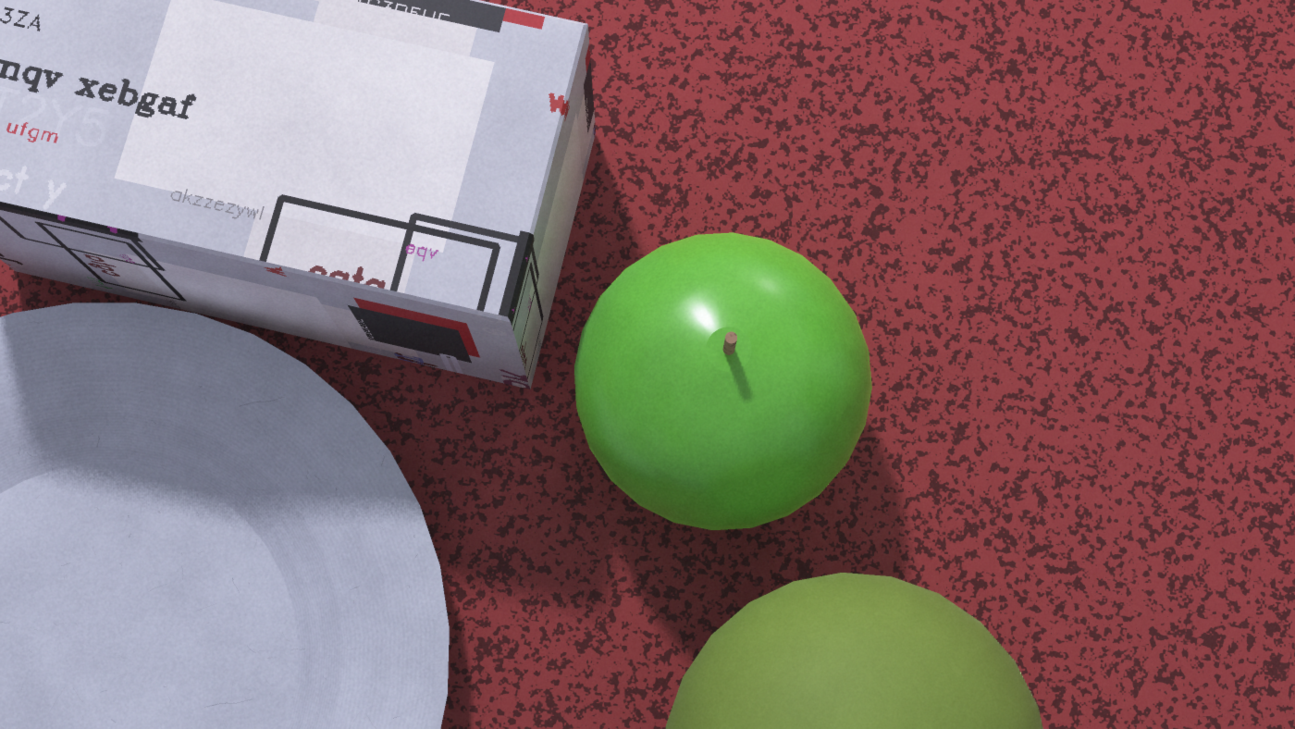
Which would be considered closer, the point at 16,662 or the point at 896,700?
the point at 896,700

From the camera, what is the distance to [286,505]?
0.410m

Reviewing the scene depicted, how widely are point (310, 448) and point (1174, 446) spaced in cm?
20.8

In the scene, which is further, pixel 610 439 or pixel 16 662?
pixel 16 662

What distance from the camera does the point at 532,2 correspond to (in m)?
0.448

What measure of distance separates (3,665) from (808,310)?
0.205 meters

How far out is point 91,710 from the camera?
403 millimetres

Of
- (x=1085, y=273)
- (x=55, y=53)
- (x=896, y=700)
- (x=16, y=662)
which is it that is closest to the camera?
(x=896, y=700)

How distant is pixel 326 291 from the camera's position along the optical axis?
1.223 feet

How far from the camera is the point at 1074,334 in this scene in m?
0.429

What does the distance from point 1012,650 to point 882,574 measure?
0.035 m

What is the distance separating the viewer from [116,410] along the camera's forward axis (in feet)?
1.358

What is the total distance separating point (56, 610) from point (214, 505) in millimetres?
43

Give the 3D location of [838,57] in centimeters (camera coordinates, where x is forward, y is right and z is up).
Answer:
(44.5, 4.9, 7.9)

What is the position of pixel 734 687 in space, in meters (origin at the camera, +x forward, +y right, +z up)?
(0.347, 0.017, -0.064)

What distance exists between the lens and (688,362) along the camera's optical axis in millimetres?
364

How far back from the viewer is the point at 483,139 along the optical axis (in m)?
0.369

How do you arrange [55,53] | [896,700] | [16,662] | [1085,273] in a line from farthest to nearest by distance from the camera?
[1085,273] → [16,662] → [55,53] → [896,700]

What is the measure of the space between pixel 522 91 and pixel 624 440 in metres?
0.078

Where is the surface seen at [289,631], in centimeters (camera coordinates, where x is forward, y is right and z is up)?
(40.8, -8.4, -6.3)

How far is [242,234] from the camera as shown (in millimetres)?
364

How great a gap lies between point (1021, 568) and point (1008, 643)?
0.72 inches
